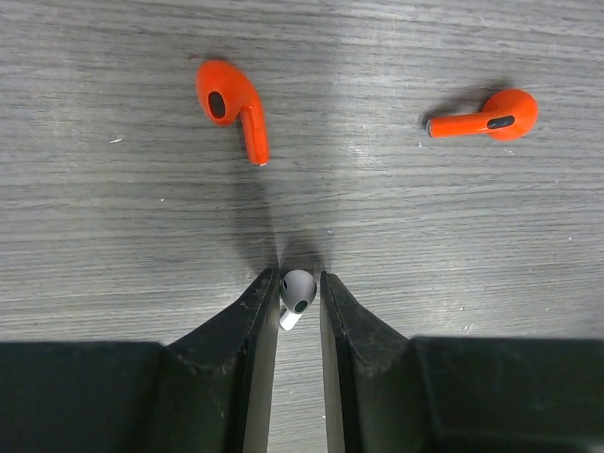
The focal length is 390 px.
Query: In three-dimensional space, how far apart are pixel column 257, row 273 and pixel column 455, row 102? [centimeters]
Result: I get 8.9 centimeters.
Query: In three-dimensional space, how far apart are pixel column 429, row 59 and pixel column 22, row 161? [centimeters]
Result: I get 11.7 centimeters.
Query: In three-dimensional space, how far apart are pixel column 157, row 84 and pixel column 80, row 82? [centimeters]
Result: I get 1.8 centimeters.
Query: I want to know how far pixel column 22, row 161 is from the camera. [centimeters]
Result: Close to 10.6 centimeters.
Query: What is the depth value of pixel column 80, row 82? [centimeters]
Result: Maybe 9.8 centimeters.
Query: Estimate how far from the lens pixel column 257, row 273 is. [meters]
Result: Depth: 0.147 meters.
